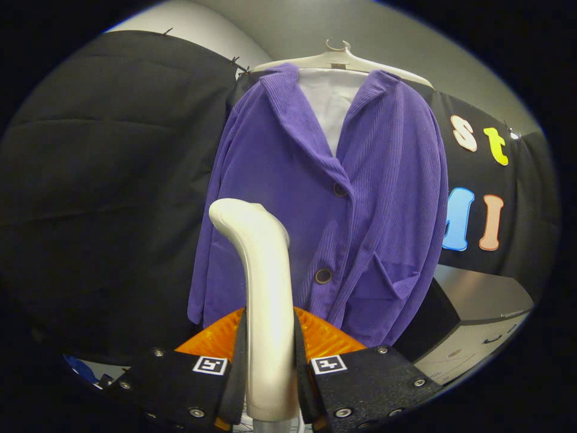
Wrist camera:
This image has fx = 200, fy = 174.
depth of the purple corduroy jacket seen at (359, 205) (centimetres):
22
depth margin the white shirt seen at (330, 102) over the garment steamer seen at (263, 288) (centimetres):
14
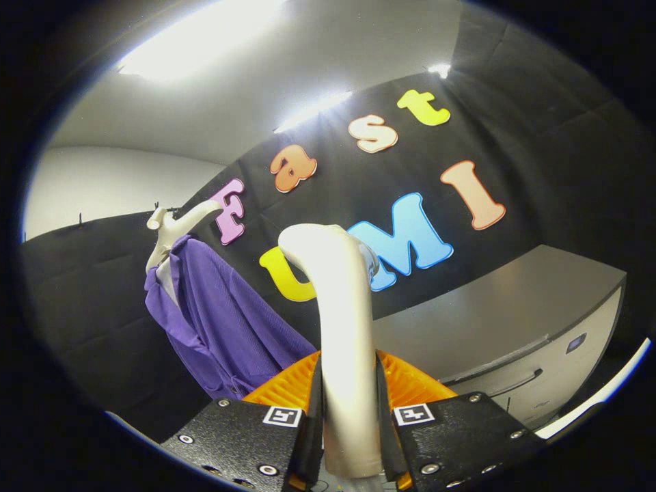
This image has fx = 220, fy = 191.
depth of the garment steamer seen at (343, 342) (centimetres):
11
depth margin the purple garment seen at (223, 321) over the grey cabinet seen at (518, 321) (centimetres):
13
